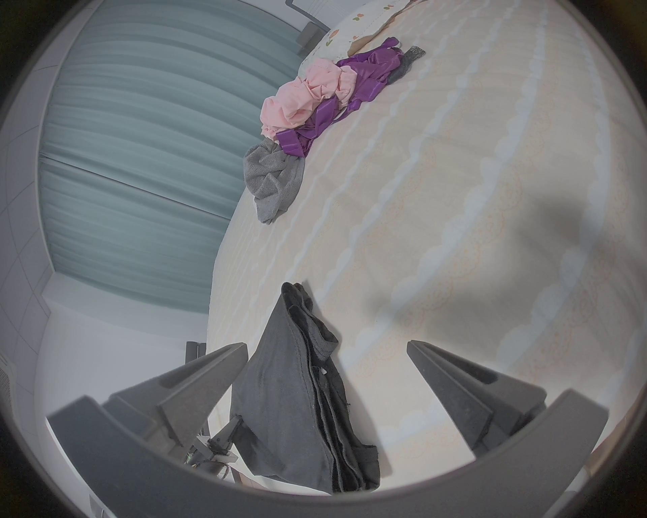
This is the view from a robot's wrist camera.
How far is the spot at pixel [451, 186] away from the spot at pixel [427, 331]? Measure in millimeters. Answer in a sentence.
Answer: In the real scene, the spot at pixel [451, 186] and the spot at pixel [427, 331] are separated by 108 millimetres, point to point.
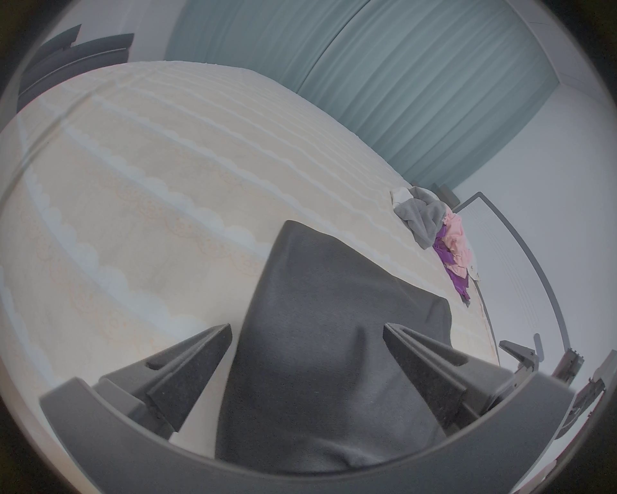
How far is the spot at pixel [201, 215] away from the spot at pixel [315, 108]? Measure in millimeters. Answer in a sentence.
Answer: In the real scene, the spot at pixel [201, 215] and the spot at pixel [315, 108] are separated by 1036 millimetres, point to point.
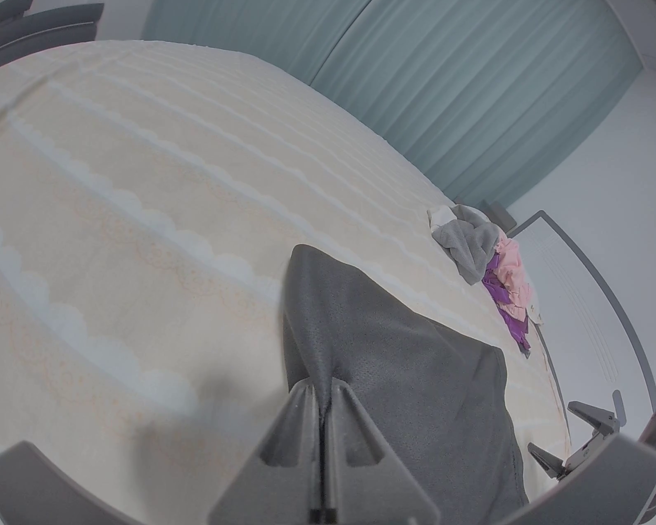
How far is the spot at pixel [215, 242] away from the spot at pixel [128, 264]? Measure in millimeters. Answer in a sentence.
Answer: In the real scene, the spot at pixel [215, 242] and the spot at pixel [128, 264] are separated by 54 millimetres, point to point.
